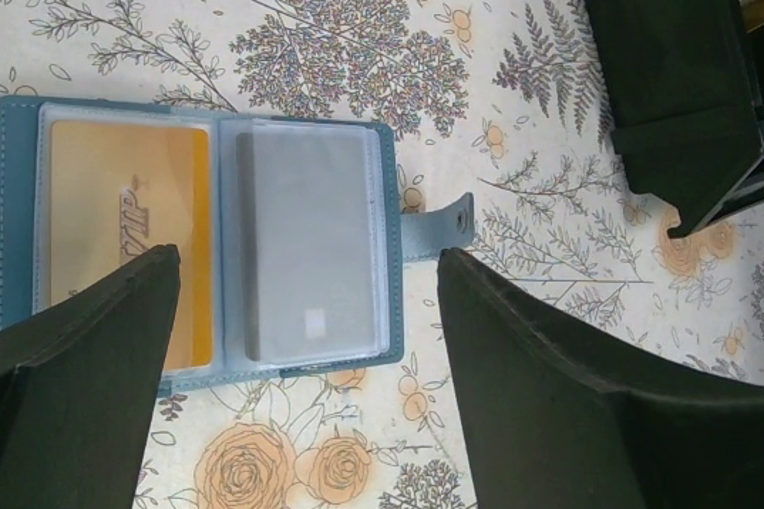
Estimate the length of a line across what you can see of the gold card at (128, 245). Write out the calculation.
True size ~ 5.4 cm
Endpoints: (49, 245), (211, 245)
Size in the image = 211 - 49 = 162 px
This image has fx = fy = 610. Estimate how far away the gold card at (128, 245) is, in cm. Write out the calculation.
Depth = focal length * true size / size in the image = 610 * 5.4 / 162 = 20.3 cm
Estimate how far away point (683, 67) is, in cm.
30.5
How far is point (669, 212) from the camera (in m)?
0.362
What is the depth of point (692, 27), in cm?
29.8
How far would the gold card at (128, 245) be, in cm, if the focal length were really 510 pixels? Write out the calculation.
Depth = focal length * true size / size in the image = 510 * 5.4 / 162 = 17.0 cm
